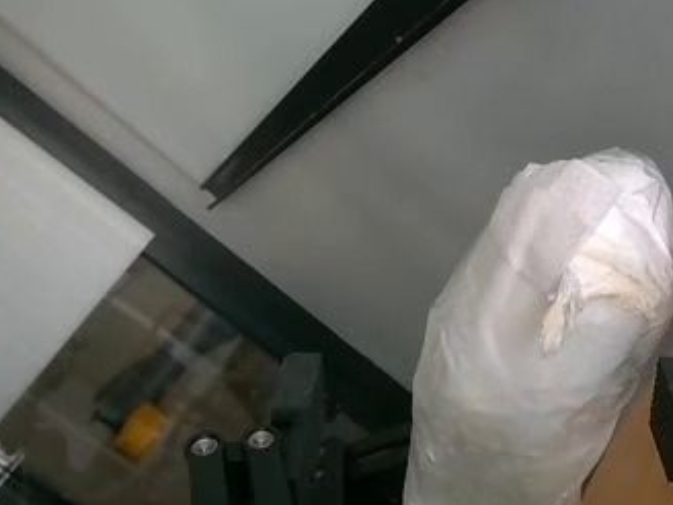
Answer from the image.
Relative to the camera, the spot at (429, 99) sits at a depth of 2.9 ft.
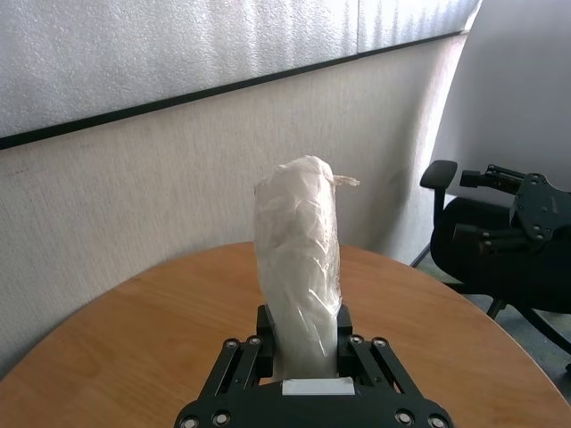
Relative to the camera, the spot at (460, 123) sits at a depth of 4.0 ft.
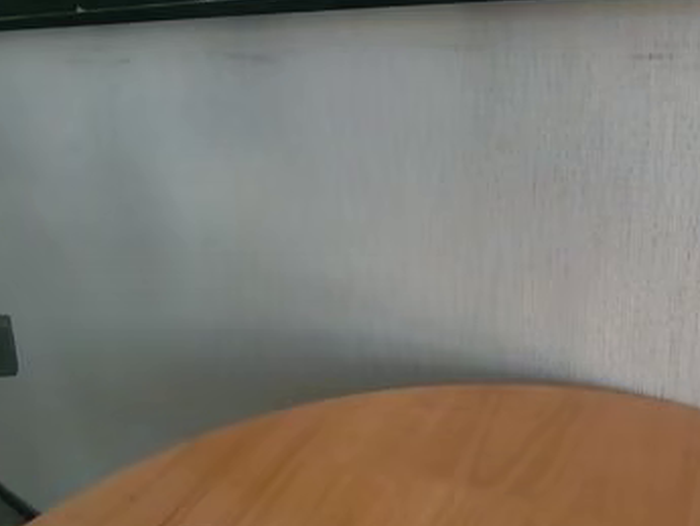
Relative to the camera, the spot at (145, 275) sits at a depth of 2.9 ft.
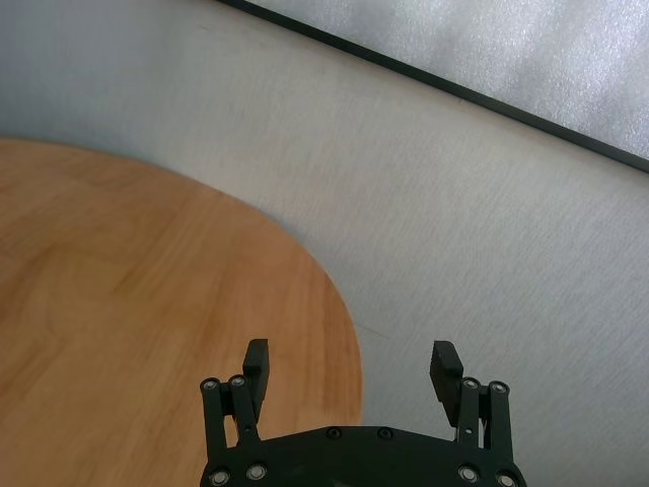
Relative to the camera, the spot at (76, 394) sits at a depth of 0.9 ft.
